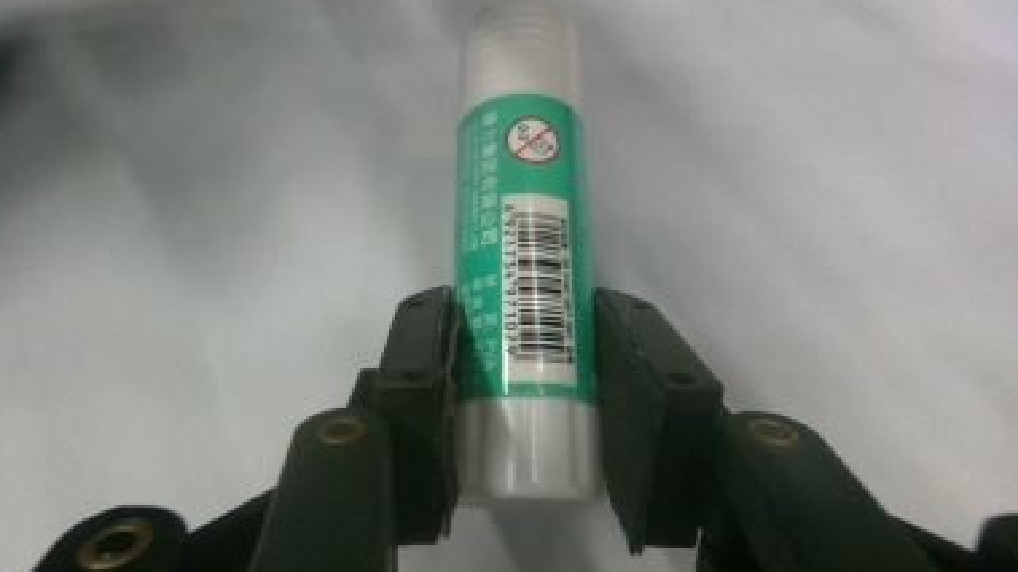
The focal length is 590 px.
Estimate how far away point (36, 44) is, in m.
0.173
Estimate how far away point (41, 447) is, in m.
0.126
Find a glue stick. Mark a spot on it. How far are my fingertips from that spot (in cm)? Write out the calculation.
Where the fingertips would meet: pixel (510, 342), depth ≈ 11.2 cm
Glue stick: pixel (527, 189), depth ≈ 8.7 cm
Forward = object depth - fingertip depth = 8.7 - 11.2 = -2.5 cm
Right of the fingertips ≈ 0.1 cm
Down from the fingertips ≈ -2.4 cm
Straight-line distance = sqrt(forward^2 + right^2 + down^2) = sqrt((-2.5)^2 + 0.1^2 + (-2.4)^2) = 3.5 cm
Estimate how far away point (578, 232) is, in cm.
8.8
